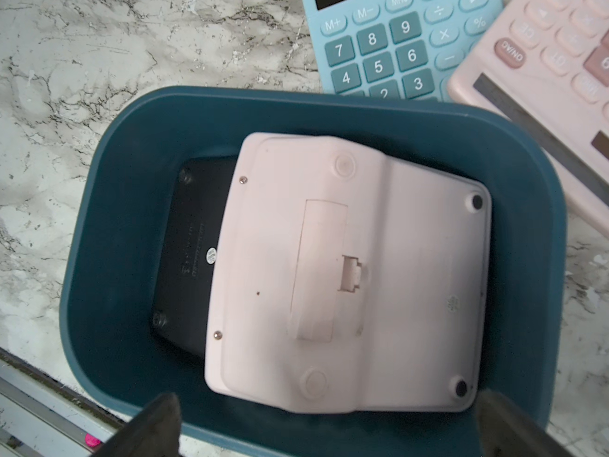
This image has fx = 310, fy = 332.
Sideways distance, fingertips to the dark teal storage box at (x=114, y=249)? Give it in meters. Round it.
Left 0.13 meters
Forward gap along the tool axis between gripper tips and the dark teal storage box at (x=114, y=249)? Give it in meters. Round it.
Roughly 0.11 meters
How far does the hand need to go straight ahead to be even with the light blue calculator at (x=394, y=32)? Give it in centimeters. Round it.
Roughly 17 centimeters
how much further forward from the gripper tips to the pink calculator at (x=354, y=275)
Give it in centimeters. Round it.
Roughly 5 centimeters
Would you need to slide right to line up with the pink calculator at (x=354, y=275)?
Yes
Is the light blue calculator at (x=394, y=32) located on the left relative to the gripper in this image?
No
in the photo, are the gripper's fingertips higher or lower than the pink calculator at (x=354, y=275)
Lower
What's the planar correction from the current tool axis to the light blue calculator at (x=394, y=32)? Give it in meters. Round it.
Right 0.05 meters; up 0.11 meters
